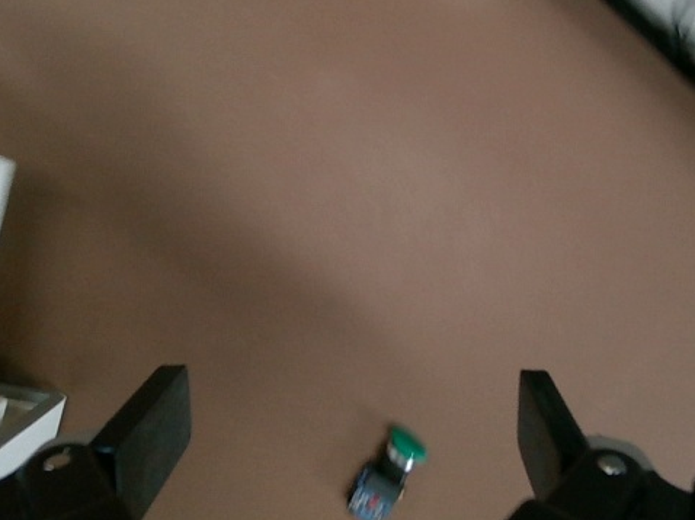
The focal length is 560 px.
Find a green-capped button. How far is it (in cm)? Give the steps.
Pixel: (388, 471)
Endpoints: (366, 464), (403, 488)
Size in the image = √((403 - 366)² + (488 - 464)²) = 44 px
Physical size ≈ 3.8 cm
Distance = focal length · physical size / size in the image = 560 · 3.8 / 44 = 48.4 cm
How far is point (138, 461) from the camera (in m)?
0.120
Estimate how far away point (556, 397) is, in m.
0.132
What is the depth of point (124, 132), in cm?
49.6
